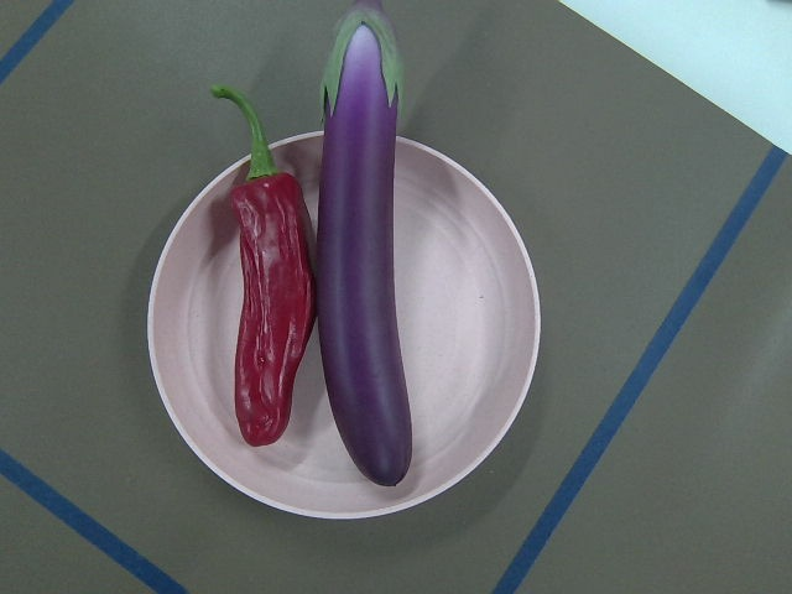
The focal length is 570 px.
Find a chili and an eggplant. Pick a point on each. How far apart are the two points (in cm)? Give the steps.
Chili: pixel (271, 322), depth ≈ 28.1 cm
Eggplant: pixel (363, 284), depth ≈ 27.1 cm
Gap across the image ≈ 4.9 cm
Depth gap = 28.1 - 27.1 = 1.0 cm
Straight-line distance = √(gap across the image² + depth gap²) = √(4.9² + 1.0²) = 5.0 cm
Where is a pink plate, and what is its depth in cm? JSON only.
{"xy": [494, 309], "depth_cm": 31.1}
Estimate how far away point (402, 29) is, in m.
0.341
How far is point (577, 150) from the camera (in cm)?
33.3
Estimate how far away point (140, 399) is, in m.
0.309
